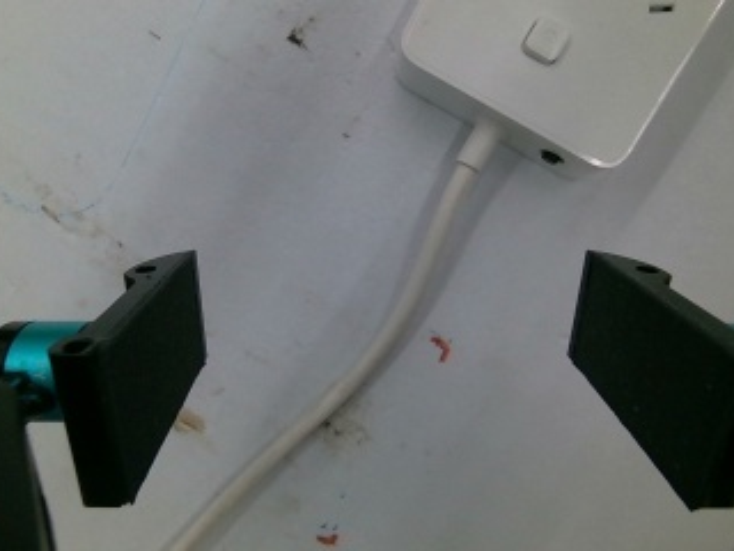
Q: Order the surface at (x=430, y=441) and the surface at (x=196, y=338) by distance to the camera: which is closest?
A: The surface at (x=196, y=338)
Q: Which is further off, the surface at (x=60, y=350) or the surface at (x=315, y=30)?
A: The surface at (x=315, y=30)
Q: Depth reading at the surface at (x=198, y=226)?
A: About 202 mm
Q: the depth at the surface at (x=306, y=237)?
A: About 201 mm
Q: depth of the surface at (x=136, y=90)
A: About 198 mm
